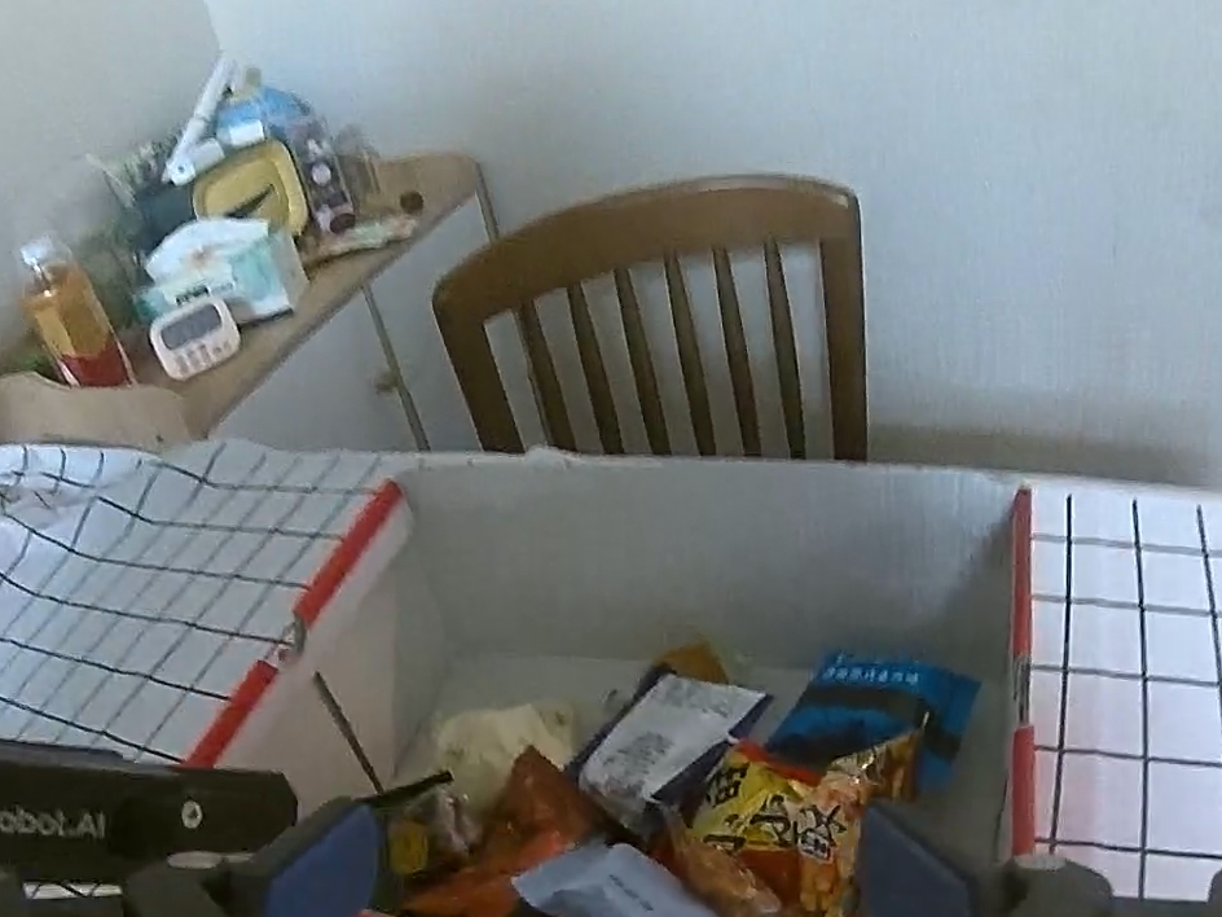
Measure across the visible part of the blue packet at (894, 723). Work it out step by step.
Real size ≈ 6.6 cm
Endpoints: (802, 693), (959, 744)
Size in the image = √((959 - 802)² + (744 - 693)²) = 165 px
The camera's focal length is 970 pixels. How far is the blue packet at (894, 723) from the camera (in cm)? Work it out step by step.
Distance = focal length × real size / size in the image = 970 × 6.6 / 165 = 38.8 cm
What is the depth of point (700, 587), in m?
0.42
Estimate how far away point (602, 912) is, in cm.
27.3
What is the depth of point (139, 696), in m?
0.52
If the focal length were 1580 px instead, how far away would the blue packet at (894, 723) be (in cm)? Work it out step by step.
Distance = focal length × real size / size in the image = 1580 × 6.6 / 165 = 63.2 cm
